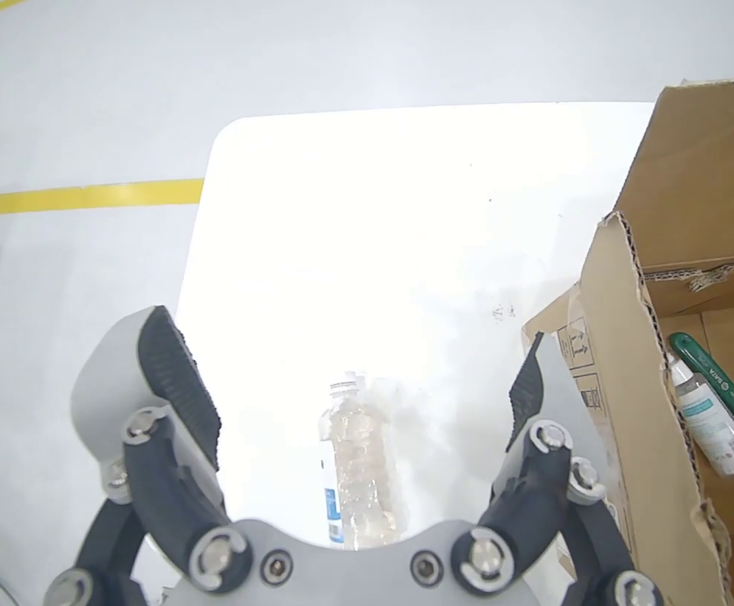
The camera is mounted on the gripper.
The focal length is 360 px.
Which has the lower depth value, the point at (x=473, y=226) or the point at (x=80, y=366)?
the point at (x=473, y=226)
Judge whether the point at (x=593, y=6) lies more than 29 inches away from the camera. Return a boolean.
true
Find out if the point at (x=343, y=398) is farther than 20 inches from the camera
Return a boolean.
false
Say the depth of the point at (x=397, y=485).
14.2 inches
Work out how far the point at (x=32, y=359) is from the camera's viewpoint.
45.8 inches
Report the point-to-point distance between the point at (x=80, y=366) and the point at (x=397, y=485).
50.2 inches
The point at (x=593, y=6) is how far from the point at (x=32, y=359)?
93.4 inches
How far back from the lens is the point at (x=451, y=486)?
14.0 inches
